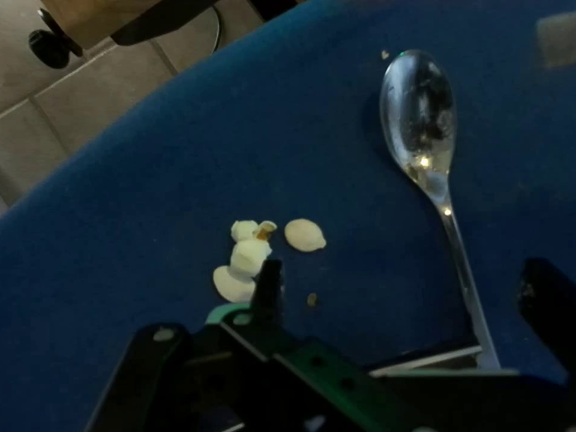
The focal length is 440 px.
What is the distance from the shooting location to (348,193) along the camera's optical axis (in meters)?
0.19

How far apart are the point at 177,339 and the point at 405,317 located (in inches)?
4.33

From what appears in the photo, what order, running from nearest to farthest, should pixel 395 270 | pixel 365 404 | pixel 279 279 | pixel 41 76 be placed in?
1. pixel 365 404
2. pixel 279 279
3. pixel 395 270
4. pixel 41 76

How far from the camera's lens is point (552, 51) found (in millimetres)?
193

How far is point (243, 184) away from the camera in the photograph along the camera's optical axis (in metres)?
0.19

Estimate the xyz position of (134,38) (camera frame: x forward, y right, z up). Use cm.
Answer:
(34.5, -11.6, 13.4)

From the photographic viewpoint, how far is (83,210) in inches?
7.43

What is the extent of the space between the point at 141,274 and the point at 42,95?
108.1 centimetres

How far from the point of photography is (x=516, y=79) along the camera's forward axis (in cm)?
19.3

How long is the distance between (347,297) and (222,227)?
0.06 m

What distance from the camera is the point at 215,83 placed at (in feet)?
0.62

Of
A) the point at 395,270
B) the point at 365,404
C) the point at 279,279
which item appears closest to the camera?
the point at 365,404

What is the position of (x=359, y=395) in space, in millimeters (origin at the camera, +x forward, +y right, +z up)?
(80, 13, -33)

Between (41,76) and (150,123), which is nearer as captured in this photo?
(150,123)

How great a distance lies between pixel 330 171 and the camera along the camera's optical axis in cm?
18.9

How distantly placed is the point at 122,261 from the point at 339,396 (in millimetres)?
133

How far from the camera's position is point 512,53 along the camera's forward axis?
19.3cm

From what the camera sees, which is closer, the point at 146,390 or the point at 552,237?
the point at 146,390

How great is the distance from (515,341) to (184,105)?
0.17 metres

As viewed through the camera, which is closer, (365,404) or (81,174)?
(365,404)

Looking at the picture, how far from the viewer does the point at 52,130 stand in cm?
108.8

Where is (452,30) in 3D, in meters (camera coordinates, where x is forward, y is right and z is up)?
(0.194, 0.074, 0.084)

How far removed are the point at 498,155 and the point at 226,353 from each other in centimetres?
14.8
